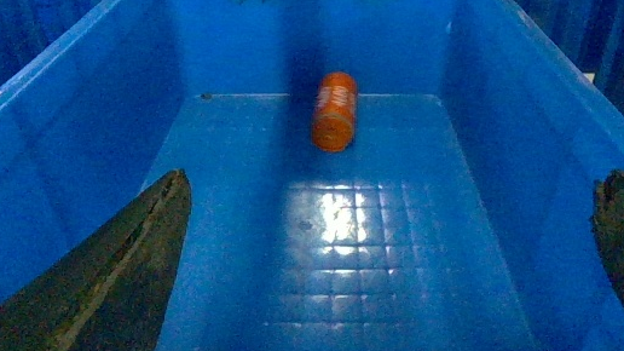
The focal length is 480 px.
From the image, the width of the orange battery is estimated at 4.1 centimeters.
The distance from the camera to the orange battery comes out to 49.7 centimeters.
